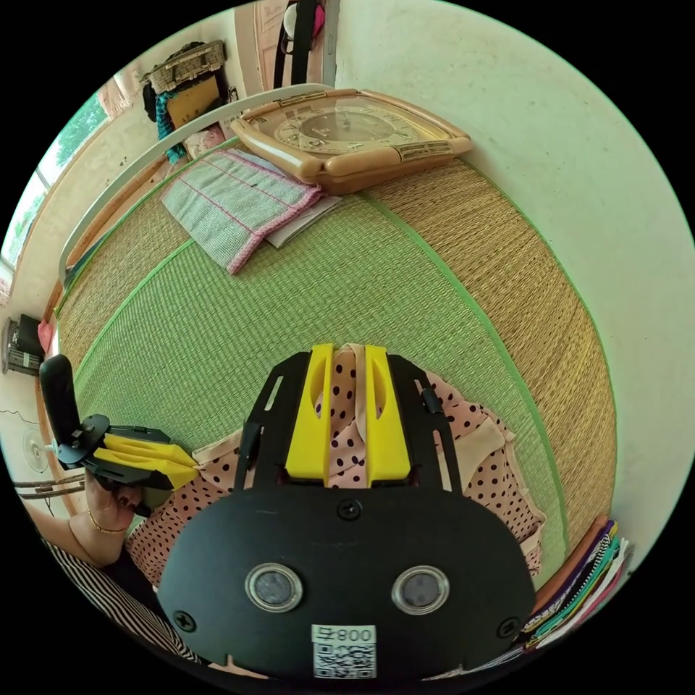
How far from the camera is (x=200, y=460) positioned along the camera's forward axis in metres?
0.18

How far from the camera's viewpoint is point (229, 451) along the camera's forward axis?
0.607 ft

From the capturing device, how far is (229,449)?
0.610 feet
